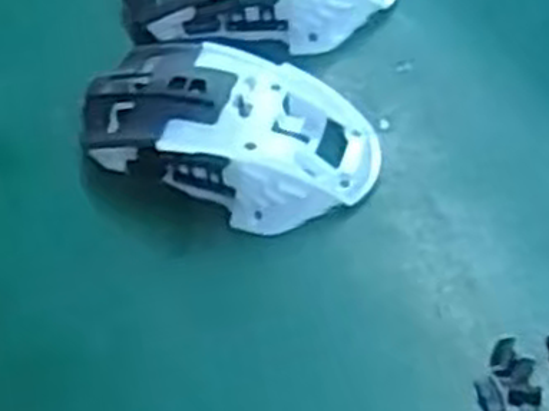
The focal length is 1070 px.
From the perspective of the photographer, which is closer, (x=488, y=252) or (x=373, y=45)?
(x=488, y=252)

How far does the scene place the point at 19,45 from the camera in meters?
0.467

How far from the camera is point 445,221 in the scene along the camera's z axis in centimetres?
41.1

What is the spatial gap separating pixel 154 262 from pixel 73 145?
0.063 m

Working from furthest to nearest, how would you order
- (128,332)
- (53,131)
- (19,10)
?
(19,10)
(53,131)
(128,332)

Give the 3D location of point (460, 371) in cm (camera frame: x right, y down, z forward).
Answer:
(6.5, 5.8, 37.9)

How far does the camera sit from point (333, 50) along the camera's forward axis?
45.5cm

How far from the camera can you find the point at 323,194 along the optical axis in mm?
405

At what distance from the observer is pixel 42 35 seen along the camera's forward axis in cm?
46.8

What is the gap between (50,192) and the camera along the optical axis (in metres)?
0.423

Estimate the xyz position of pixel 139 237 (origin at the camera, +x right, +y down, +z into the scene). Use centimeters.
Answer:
(-5.2, 1.2, 41.3)

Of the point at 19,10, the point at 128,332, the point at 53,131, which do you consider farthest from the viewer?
the point at 19,10

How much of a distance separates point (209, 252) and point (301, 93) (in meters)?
0.071

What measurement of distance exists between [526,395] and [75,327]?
0.163 meters

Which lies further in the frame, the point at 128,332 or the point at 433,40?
the point at 433,40

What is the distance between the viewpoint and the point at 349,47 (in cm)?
45.7

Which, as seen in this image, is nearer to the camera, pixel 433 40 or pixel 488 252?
pixel 488 252

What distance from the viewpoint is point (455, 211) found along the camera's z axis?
16.24 inches

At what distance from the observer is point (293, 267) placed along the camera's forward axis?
40.5 centimetres

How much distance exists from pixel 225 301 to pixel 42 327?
0.068m

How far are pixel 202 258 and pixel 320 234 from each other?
0.046 metres

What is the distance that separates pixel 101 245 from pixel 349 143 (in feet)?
0.341

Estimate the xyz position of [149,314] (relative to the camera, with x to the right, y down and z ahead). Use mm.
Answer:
(-46, 40, 398)
